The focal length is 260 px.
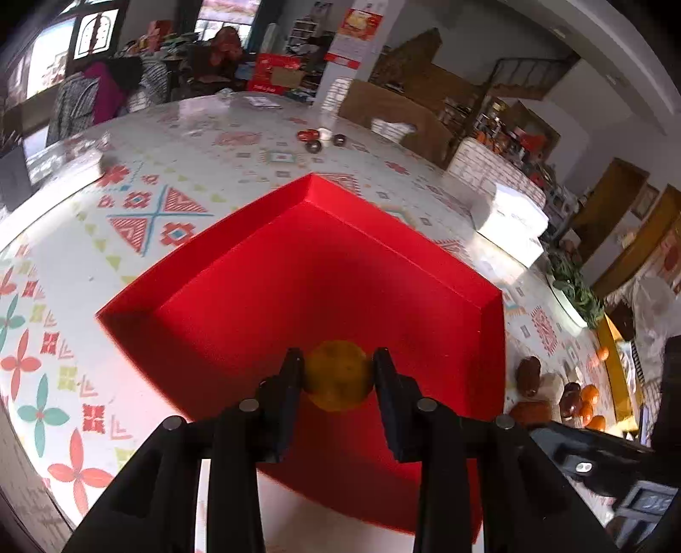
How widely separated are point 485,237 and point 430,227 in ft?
0.461

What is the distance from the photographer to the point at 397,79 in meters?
2.851

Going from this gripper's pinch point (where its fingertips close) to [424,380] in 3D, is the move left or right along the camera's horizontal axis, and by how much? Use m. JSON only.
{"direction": "right", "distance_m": 0.062}

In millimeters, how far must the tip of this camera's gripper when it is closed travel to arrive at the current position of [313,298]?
69

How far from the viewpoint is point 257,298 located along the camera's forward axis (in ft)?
0.568

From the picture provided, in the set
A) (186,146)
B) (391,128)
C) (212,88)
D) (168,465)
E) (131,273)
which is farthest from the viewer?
(212,88)

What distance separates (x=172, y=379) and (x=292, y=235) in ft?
0.512

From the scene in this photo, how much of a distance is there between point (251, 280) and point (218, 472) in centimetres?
14.5

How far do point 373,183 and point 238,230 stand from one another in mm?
253

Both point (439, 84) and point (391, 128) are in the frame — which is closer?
point (391, 128)

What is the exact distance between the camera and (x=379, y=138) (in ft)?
1.976

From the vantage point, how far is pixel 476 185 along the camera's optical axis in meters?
0.797

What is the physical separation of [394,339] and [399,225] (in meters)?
0.114

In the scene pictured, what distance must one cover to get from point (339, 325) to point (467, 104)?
13.912ft

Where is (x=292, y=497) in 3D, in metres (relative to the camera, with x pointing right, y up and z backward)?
(-0.025, -0.110, -0.103)

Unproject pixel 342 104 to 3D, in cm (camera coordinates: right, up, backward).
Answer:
(0.9, 64.6, -76.6)

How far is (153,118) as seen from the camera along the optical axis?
1.087 ft

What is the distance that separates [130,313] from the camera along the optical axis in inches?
4.52

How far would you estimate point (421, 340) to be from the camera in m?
0.200

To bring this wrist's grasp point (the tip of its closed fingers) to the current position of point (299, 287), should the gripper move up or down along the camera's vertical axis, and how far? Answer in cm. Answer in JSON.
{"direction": "up", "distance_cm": 3.4}

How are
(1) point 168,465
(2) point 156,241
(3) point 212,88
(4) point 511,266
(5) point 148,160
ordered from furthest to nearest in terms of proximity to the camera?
(3) point 212,88 → (4) point 511,266 → (5) point 148,160 → (2) point 156,241 → (1) point 168,465

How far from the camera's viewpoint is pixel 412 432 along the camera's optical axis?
72 millimetres

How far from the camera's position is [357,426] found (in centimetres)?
13.9

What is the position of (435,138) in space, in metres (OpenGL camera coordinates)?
(0.330, 0.513, -0.761)

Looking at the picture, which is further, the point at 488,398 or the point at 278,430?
the point at 488,398

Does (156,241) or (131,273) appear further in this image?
(156,241)

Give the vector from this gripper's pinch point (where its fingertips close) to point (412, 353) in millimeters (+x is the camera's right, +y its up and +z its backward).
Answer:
(55, -16, -58)
